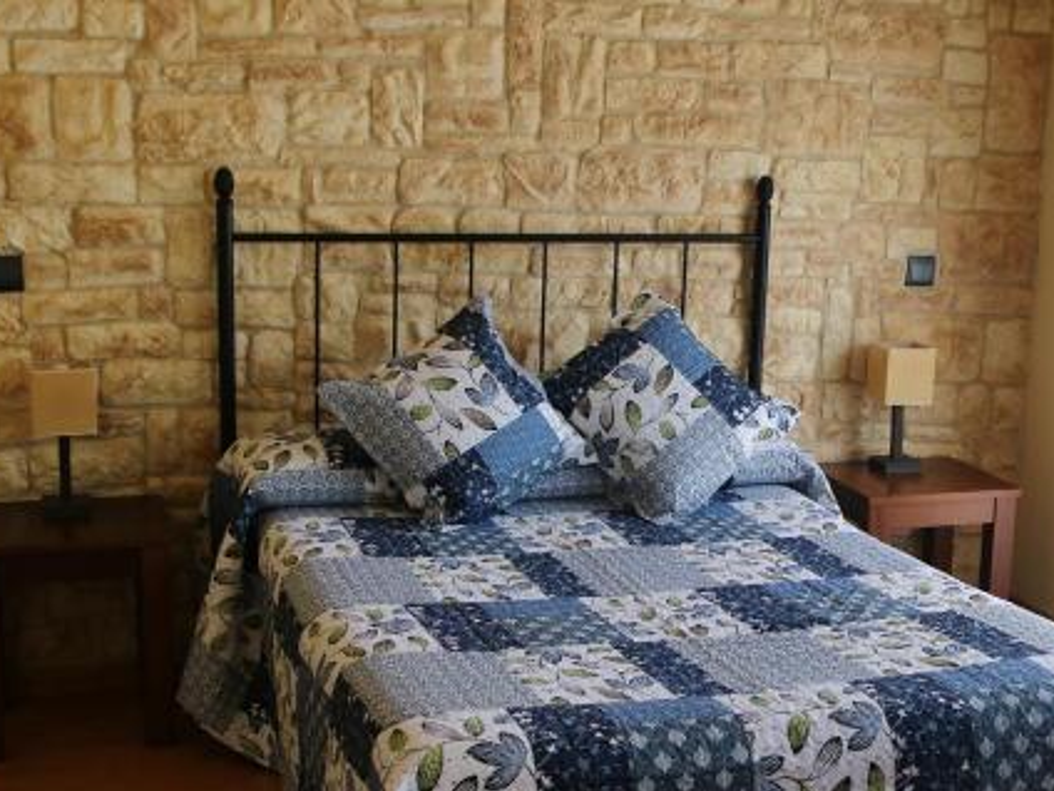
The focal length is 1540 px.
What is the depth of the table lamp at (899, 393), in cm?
454.7
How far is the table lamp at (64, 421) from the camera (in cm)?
388.1
